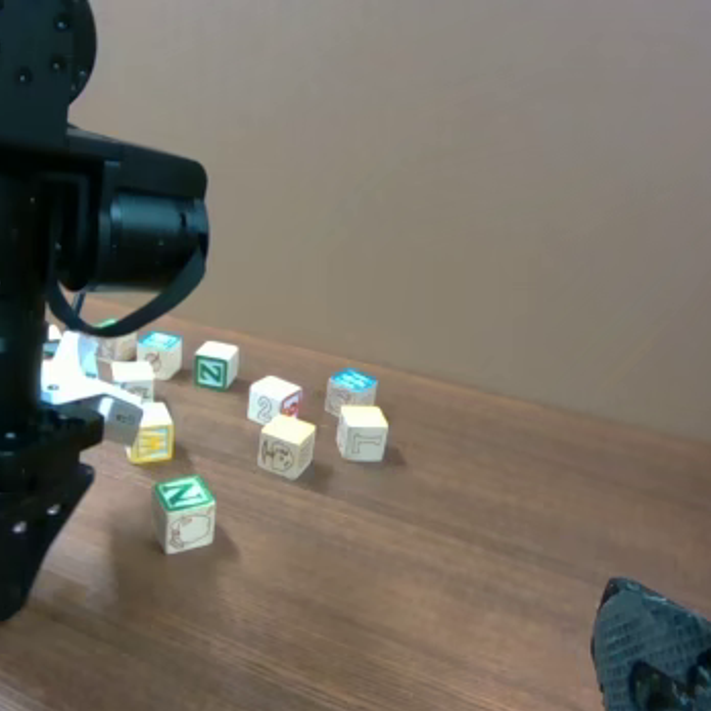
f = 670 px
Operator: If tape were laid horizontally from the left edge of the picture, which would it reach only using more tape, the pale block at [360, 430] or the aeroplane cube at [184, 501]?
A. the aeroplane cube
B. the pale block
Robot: B
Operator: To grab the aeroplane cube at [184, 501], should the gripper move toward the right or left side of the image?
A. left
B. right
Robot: A
